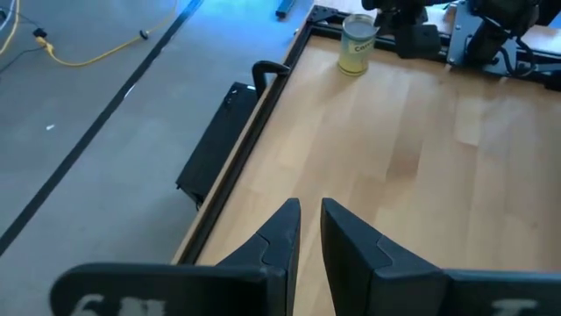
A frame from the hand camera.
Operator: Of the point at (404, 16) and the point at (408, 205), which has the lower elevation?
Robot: point at (408, 205)
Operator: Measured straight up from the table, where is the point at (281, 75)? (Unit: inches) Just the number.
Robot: 0.6
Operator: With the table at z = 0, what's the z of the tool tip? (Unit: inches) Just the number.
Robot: 13.8
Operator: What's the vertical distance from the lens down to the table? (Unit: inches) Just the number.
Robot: 17.9
